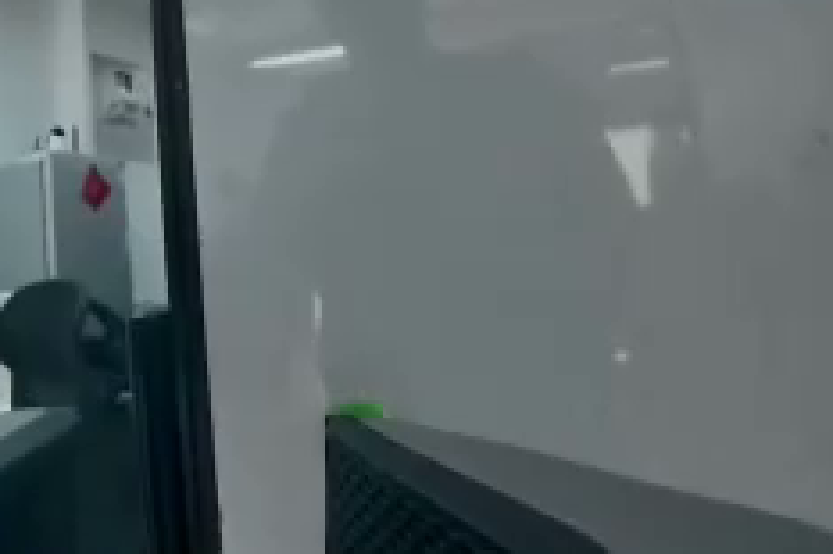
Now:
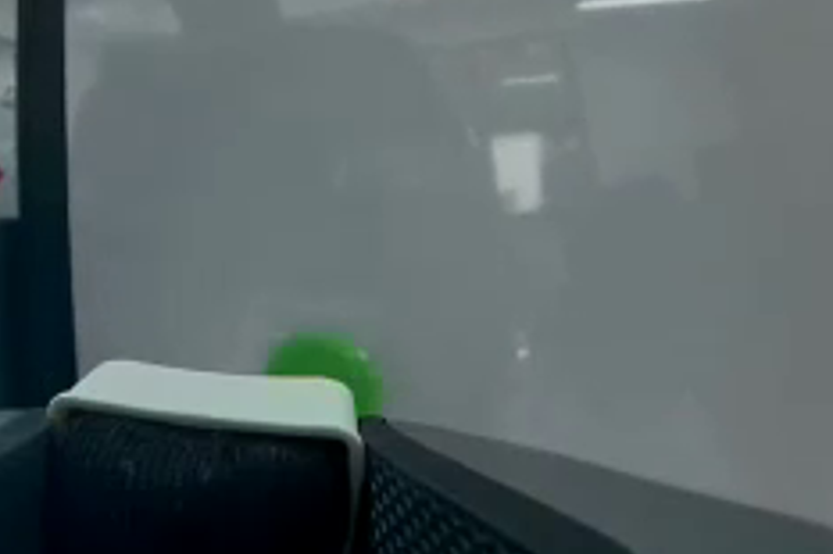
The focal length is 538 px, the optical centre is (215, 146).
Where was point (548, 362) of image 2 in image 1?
[493, 427]
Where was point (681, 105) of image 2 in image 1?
[591, 275]
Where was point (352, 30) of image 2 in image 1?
[380, 215]
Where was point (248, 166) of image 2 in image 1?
[316, 296]
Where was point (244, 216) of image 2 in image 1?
[314, 326]
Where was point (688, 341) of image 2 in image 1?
[585, 422]
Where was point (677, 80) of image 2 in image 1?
[591, 258]
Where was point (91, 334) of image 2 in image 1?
[220, 390]
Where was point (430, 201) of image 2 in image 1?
[425, 327]
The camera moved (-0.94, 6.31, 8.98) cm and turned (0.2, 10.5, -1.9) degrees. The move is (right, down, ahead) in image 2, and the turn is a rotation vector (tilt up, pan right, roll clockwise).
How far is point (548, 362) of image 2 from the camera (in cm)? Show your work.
Same point in image 1: (493, 427)
Lens distortion: too large to triangulate
Depth by eye ≈ 11.4 cm
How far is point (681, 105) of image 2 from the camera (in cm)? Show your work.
Same point in image 1: (591, 275)
Lens distortion: too large to triangulate
Depth by eye ≈ 10.8 cm
